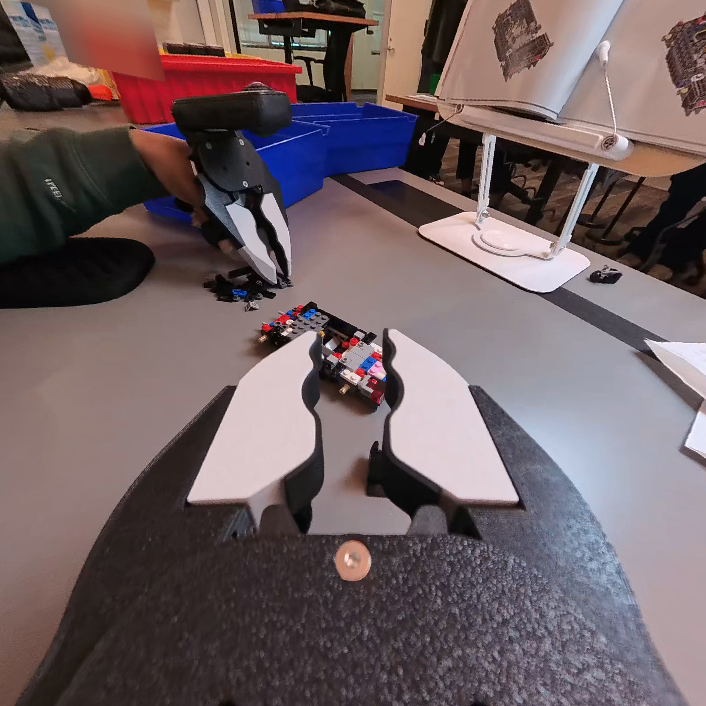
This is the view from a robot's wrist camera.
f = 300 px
Estimate the distance between the camera and the surface at x=696, y=36.
A. 9.2 in B. 77.8 in C. 38.2 in D. 18.7 in

A. 9.2 in

How far is the grey table at pixel x=477, y=324 from where the picture was taken?
A. 13.0 in B. 23.4 in C. 7.2 in D. 4.0 in

A. 13.0 in

Find the distance between the surface at x=570, y=380 and the grey table at pixel x=477, y=324.
A. 10.6 in B. 6.5 in C. 4.0 in D. 17.3 in

C. 4.0 in

How far is the surface at x=570, y=380 from where the picture was taken?
A. 11.0 in B. 5.7 in

A. 11.0 in

how far away is the surface at x=419, y=29 from the camera in this shot
A. 600.2 in B. 165.0 in C. 1144.8 in D. 314.7 in

B. 165.0 in

So how far away from us is the surface at x=255, y=377 in this picture?
A. 6.8 in B. 3.8 in

B. 3.8 in

Between the surface at x=503, y=474 and the surface at x=696, y=36, how far is it?
A. 7.4 in B. 15.8 in

B. 15.8 in

camera to the surface at x=662, y=268 distance pls
A. 71.1 in B. 39.3 in

A. 71.1 in

